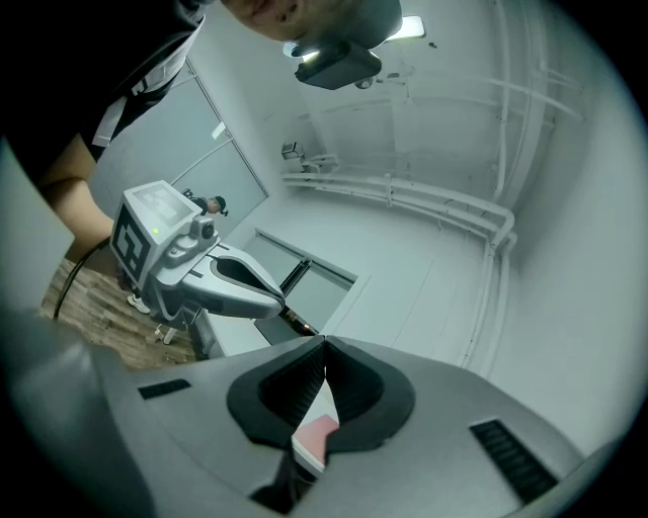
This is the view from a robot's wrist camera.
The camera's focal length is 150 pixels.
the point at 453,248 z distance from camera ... 5 feet
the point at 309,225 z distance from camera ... 8 feet
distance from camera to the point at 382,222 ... 6 feet
